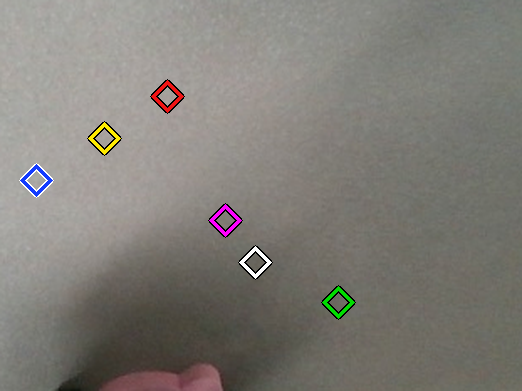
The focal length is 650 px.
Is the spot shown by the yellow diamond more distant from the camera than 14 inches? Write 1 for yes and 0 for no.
0
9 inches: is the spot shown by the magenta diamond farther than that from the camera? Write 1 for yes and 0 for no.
0
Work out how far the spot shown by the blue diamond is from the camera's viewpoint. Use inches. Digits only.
5.6
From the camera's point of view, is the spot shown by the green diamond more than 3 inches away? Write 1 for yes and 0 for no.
1
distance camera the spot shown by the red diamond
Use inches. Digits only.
5.7
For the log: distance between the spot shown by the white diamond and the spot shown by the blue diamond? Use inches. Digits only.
2.1
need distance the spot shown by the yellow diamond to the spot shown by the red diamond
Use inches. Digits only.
0.7
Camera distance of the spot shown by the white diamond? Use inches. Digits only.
6.1
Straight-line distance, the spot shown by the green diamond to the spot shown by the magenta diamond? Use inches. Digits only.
1.3
